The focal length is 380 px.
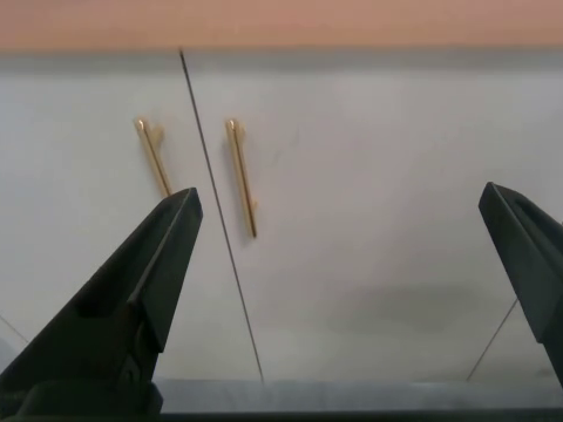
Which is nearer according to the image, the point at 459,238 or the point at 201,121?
the point at 201,121

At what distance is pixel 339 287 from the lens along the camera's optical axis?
507mm

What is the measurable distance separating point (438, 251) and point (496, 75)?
0.22 meters

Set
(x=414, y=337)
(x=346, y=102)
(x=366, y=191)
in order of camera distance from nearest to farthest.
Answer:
(x=346, y=102), (x=366, y=191), (x=414, y=337)

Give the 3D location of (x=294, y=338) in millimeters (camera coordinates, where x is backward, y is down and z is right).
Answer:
(-617, 207, 22)

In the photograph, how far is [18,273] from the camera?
524 millimetres

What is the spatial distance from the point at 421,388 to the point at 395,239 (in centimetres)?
56.4

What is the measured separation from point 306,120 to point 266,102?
0.122ft

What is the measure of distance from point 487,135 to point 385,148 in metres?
0.09

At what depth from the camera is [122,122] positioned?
344 mm

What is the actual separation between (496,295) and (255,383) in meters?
0.58

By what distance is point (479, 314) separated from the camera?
21.21 inches

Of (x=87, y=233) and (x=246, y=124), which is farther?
(x=87, y=233)

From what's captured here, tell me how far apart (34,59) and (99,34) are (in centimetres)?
6.0

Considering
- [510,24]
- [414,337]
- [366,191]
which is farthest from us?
[414,337]

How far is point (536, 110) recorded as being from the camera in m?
0.31

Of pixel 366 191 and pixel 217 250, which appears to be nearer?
pixel 366 191

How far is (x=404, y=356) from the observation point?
2.119 feet

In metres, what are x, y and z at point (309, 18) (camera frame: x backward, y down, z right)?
(-0.267, -0.135, 0.019)

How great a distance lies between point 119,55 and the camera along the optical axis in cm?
30.2

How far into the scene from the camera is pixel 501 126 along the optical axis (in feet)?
1.06

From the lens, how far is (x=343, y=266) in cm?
47.5

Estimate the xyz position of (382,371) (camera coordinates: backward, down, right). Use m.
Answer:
(-0.695, 0.301, 0.189)
